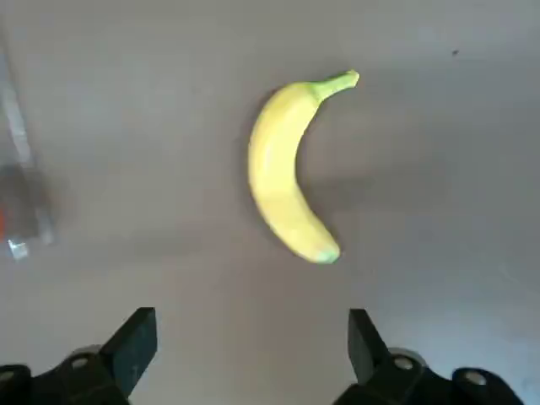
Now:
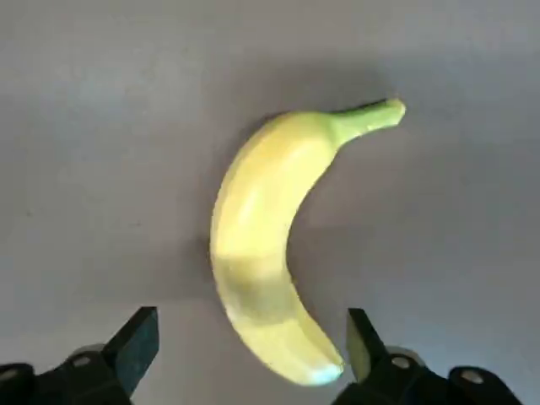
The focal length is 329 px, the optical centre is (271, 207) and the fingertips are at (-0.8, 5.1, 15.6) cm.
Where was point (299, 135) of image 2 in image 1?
[293, 97]
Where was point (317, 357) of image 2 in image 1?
[322, 242]
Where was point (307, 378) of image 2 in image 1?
[316, 255]
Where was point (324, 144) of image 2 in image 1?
[310, 102]
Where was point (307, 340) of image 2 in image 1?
[314, 230]
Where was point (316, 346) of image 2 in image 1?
[321, 235]
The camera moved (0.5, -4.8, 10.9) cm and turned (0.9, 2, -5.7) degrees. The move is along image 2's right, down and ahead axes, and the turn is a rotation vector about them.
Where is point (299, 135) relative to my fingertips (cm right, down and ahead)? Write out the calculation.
In image 1: (293, 97)
Lens distortion: small
Without the rotation = (293, 97) rotated by (-0.9, -2, 5.7) degrees = (292, 105)
Disparity in y = 105 − 135 = -30 px
Pixels from centre = 105 − 207 = -102 px
Depth = (focal length × move down − pixels from centre × move ahead) / disparity = (329 × (-4.8) − (-102) × 10.9) / (-30) = (-1579.2 − (-1111.8)) / (-30) = -467.4 / (-30) = 15.6 cm
Right of the camera = (x − centre x) × depth / focal length = (299 − 271) × 15.6 / 329 = 1.3 cm
Down from the camera = (y − centre y) × depth / focal length = (135 − 207) × 15.6 / 329 = -3.4 cm
Offset = (right, down, depth) − fingertips = (1.3, -3.4, 15.6) − (-0.8, 5.1, 15.6) = (2.1, -8.5, 0.0) cm
Would the fingertips close on that exact spot? no
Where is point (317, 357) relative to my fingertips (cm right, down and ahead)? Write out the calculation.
In image 1: (322, 242)
Lens distortion: small
Without the rotation = (322, 242) rotated by (-0.9, -2, 5.7) degrees = (306, 251)
Disparity in y = 251 − 357 = -106 px
Pixels from centre = 251 − 207 = 44 px
Depth = (focal length × move down − pixels from centre × move ahead) / disparity = (329 × (-4.8) − 44 × 10.9) / (-106) = (-1579.2 − 479.6) / (-106) = -2058.8 / (-106) = 19.4 cm
Right of the camera = (x − centre x) × depth / focal length = (317 − 271) × 19.4 / 329 = 2.7 cm
Down from the camera = (y − centre y) × depth / focal length = (357 − 207) × 19.4 / 329 = 8.8 cm
Offset = (right, down, depth) − fingertips = (2.7, 8.8, 19.4) − (-0.8, 5.1, 15.6) = (3.5, 3.7, 3.8) cm
Would the fingertips close on that exact spot? no
